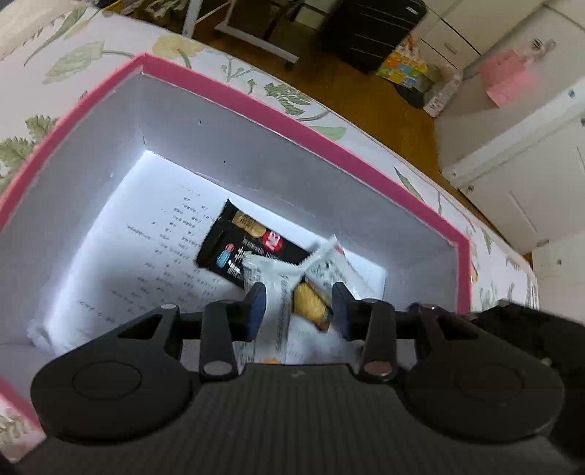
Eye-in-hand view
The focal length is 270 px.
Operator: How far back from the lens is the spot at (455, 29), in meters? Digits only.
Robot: 1.020
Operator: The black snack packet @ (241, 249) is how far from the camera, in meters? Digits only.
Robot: 0.213
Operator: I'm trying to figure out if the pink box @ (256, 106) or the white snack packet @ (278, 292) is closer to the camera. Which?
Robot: pink box
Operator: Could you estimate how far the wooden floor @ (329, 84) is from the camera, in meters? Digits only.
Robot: 1.101
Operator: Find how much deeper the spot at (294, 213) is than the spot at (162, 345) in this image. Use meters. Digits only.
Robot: 0.172
